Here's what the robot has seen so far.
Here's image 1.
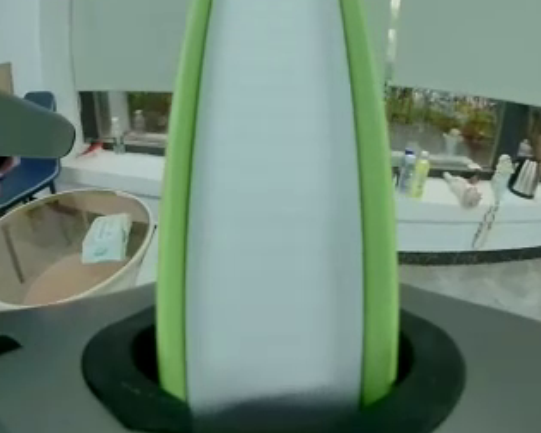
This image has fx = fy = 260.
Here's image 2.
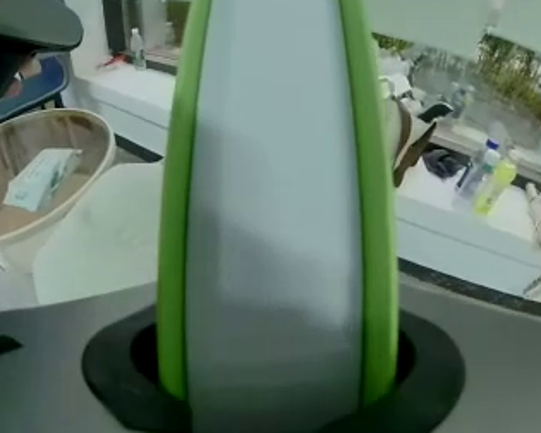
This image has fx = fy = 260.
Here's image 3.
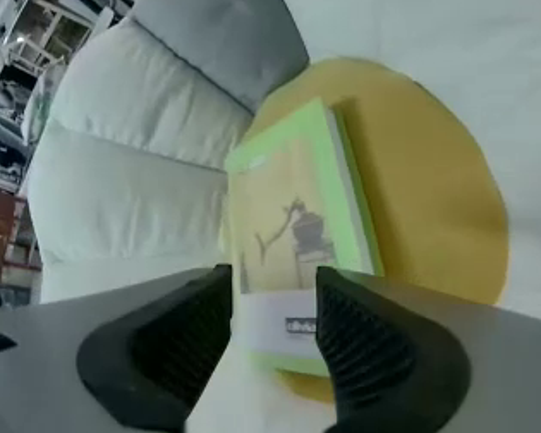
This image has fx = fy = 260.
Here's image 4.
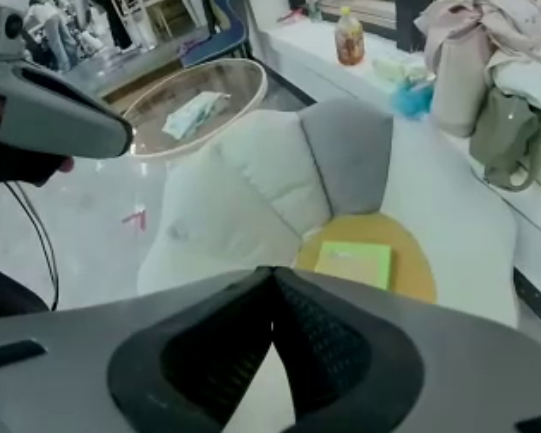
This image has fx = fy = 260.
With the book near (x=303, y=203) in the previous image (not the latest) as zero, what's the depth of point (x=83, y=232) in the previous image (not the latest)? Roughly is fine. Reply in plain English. About 131mm.
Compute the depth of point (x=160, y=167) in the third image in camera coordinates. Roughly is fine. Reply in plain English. The depth is 401mm.
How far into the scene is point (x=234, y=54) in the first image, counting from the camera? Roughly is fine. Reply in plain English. Point (x=234, y=54) in the first image sits about 65mm away.
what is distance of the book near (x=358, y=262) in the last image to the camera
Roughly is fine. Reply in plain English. Maybe 571mm.
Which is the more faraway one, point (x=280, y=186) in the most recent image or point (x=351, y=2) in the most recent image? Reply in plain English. That's point (x=351, y=2) in the most recent image.
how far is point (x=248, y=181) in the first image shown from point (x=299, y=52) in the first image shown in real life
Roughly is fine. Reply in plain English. Somewhere around 41mm.
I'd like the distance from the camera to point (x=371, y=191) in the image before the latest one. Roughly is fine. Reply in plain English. The camera is 217mm from point (x=371, y=191) in the image before the latest one.
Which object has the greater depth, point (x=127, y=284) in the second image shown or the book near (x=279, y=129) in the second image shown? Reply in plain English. Point (x=127, y=284) in the second image shown is further.
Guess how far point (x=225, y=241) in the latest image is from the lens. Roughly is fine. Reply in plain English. 622mm or so.
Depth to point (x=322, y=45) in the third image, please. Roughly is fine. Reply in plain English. It's about 293mm away.
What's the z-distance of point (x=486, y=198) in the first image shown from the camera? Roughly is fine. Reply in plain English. It's about 1102mm away.
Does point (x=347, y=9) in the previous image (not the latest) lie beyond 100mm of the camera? yes
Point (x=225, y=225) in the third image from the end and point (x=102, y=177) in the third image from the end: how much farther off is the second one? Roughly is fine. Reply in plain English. 500mm, approximately.
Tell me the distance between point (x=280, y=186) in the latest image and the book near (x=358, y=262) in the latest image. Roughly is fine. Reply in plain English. About 261mm apart.
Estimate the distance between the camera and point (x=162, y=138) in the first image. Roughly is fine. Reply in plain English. Somewhere near 1524mm.
